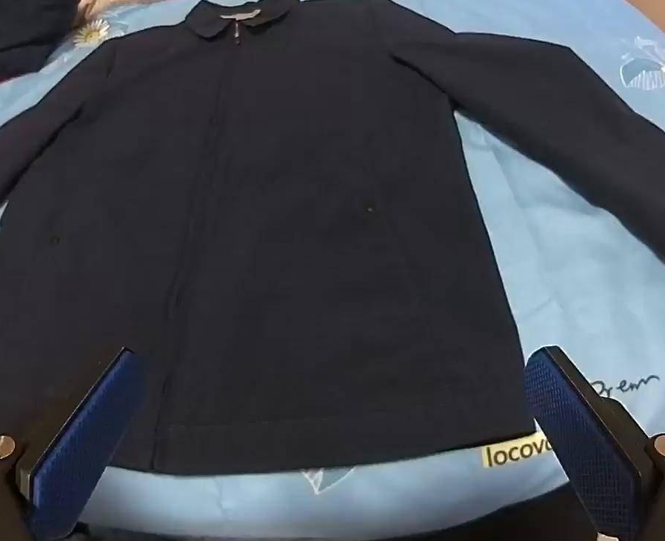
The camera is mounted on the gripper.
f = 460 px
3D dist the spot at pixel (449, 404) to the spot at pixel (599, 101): 0.289 meters.
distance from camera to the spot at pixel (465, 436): 0.223 meters.
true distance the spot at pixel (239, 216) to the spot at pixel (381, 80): 0.198 meters.
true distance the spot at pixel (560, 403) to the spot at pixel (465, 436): 0.139 meters.
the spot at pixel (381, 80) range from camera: 0.415 meters.
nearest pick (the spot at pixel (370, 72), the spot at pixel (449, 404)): The spot at pixel (449, 404).
